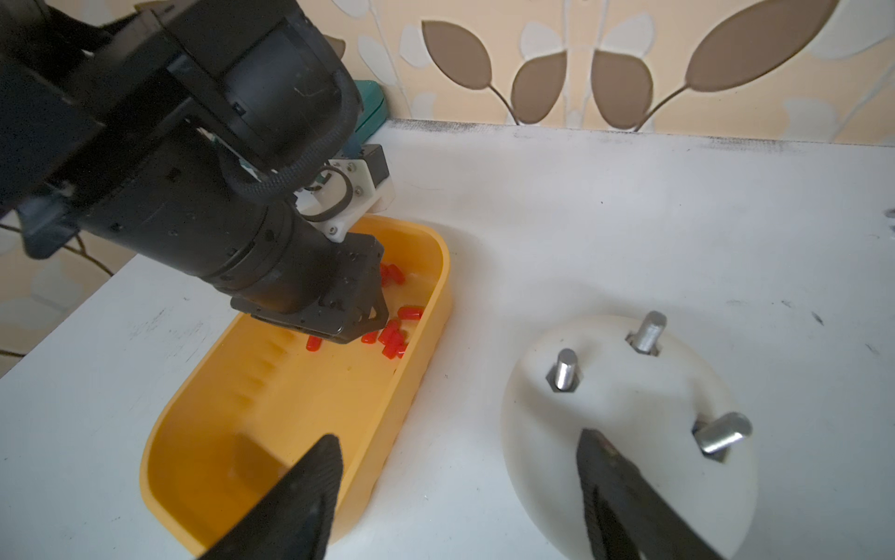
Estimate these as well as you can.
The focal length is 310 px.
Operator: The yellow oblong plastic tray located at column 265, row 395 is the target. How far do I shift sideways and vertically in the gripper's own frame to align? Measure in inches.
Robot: In the gripper's frame, pointing the fingers straight at the yellow oblong plastic tray located at column 265, row 395 calls for a shift of 7in left and 6in down.
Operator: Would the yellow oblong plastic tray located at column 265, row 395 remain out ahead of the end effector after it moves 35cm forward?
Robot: no
